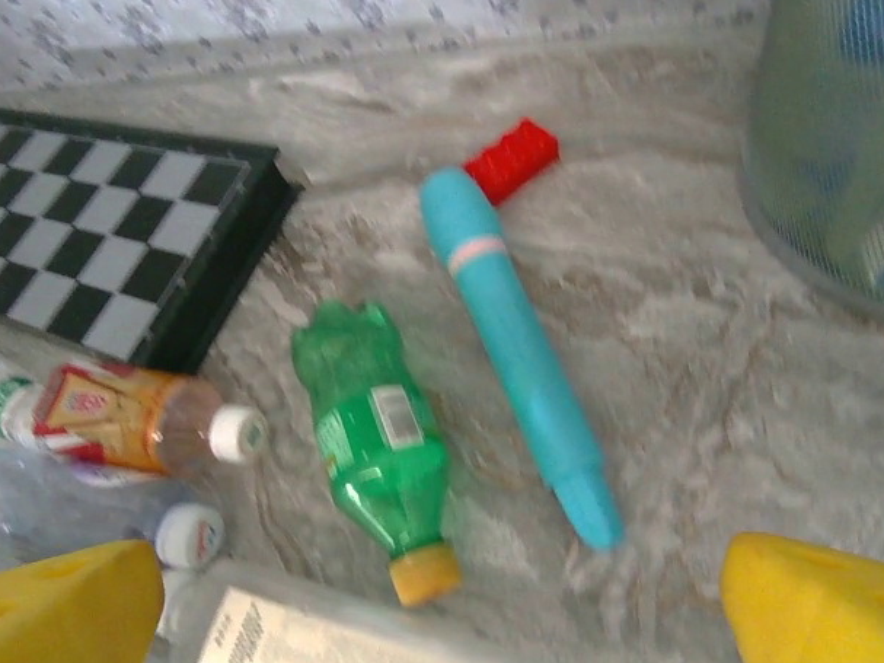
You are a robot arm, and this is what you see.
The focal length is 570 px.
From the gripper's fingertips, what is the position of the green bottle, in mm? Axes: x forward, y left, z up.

(168, 26, -8)

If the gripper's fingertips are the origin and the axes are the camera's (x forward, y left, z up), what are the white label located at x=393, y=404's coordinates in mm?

(181, 21, 9)

